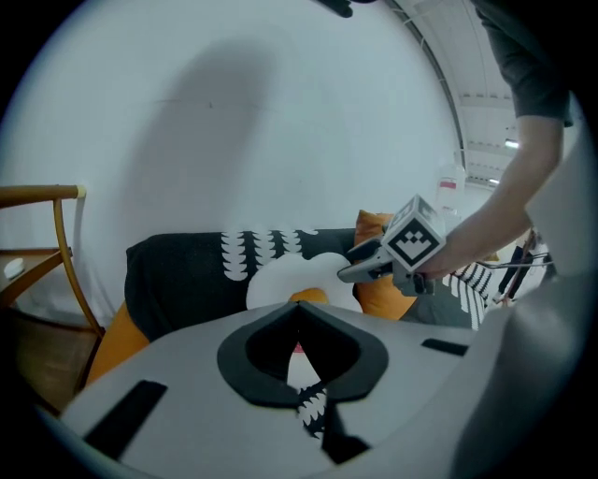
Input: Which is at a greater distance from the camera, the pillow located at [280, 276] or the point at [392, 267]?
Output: The pillow located at [280, 276]
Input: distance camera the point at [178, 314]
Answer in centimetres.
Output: Roughly 20.3 cm
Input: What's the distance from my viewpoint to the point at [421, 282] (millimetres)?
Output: Roughly 185 mm
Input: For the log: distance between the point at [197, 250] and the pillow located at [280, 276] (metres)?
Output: Roughly 0.175 m
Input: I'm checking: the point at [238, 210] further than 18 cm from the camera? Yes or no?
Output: Yes
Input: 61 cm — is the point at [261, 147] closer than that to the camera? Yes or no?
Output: Yes
